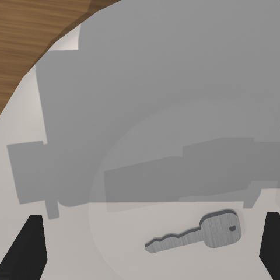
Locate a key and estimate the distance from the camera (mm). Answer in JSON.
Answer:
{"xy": [207, 233], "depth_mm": 152}

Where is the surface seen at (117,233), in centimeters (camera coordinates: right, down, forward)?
(-1.3, 5.3, 15.5)

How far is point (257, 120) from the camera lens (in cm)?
13.4

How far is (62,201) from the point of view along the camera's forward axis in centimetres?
14.2

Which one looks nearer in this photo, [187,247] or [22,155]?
[22,155]

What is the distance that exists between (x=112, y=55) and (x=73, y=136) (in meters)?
0.04

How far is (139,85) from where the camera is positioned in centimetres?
12.1

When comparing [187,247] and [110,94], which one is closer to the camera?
[110,94]

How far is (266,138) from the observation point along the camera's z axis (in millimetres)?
137

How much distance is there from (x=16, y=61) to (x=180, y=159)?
0.299 feet

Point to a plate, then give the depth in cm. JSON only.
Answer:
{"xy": [167, 139], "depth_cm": 13.6}

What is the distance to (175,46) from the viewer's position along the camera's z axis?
0.11 m

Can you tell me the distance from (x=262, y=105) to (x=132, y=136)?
6.4cm

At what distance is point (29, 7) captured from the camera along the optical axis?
11.8cm

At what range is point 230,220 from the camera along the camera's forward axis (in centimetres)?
15.0

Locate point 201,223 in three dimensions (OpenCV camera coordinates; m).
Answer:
(0.034, 0.046, 0.151)

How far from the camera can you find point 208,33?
11.1 cm

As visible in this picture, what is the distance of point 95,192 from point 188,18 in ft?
0.31
